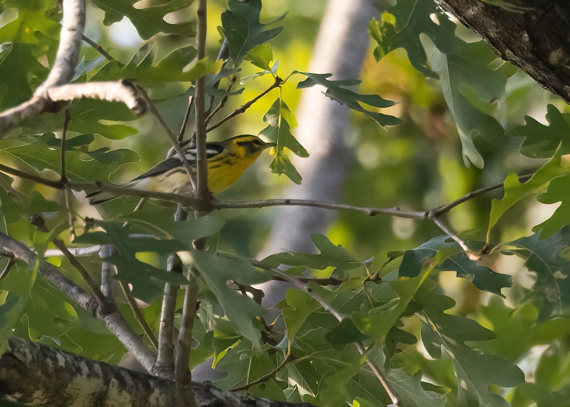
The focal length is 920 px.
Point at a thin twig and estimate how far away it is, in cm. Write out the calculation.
Position in the image: (320, 205)
Edge pixels: (214, 203), (424, 213)
Size in the image = √((424 − 214)² + (213 − 203)²) = 210 px
True size ≈ 13.1 cm
Distance = focal length × true size / size in the image = 920 × 13.1 / 210 = 57.4 cm
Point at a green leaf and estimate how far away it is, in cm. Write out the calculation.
Position in the image: (473, 84)
Edge pixels: (463, 44), (481, 167)
Size in the image = √((481 − 463)² + (167 − 44)²) = 124 px
True size ≈ 8.4 cm
Distance = focal length × true size / size in the image = 920 × 8.4 / 124 = 62.3 cm
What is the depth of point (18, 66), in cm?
61.8
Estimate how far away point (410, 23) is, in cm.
62.7
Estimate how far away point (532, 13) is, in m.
0.576
